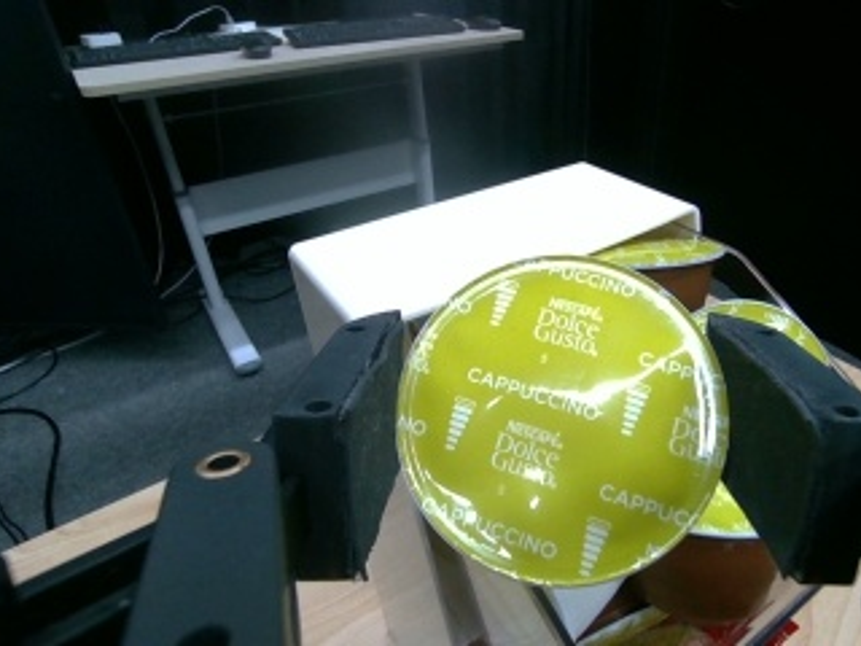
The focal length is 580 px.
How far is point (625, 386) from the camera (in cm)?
8.6
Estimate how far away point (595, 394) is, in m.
0.09
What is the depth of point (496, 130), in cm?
194.1
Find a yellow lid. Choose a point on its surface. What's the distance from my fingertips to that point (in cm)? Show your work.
Where the fingertips would meet: at (548, 356), depth ≈ 11.2 cm
Yellow lid: at (563, 413), depth ≈ 8.6 cm
Forward = object depth − fingertip depth = 8.6 − 11.2 = -2.6 cm
Right of the fingertips ≈ 0.0 cm
Down from the fingertips ≈ 0.7 cm
Distance = √(forward² + right² + down²) = √((-2.6)² + 0.0² + 0.7²) = 2.7 cm
